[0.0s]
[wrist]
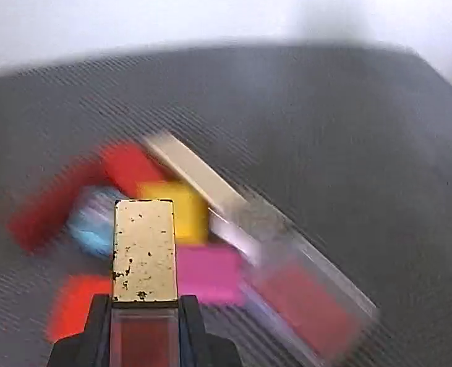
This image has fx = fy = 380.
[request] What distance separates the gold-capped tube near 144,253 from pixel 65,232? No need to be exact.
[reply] 0.16 m
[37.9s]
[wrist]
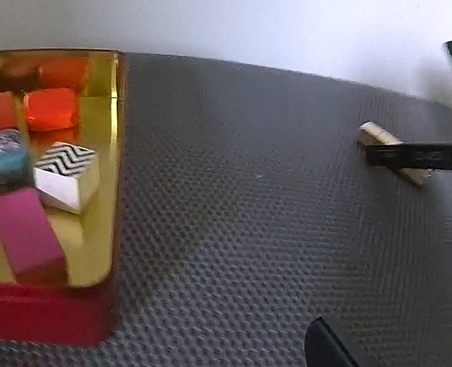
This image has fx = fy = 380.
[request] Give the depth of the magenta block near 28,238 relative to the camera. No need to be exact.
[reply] 0.18 m
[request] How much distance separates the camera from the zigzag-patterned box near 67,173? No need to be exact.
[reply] 0.21 m
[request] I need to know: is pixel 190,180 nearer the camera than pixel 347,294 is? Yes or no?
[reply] no
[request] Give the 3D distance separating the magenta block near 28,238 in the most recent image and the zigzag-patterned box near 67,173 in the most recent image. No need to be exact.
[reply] 0.05 m
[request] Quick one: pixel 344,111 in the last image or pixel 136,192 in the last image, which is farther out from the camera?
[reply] pixel 344,111 in the last image
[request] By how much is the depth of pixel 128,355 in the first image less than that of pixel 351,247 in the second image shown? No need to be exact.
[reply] 0.18 m
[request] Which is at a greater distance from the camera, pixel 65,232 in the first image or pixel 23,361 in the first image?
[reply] pixel 65,232 in the first image
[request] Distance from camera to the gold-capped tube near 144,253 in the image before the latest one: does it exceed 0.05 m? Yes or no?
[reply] yes
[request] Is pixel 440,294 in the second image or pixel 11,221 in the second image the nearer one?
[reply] pixel 11,221 in the second image
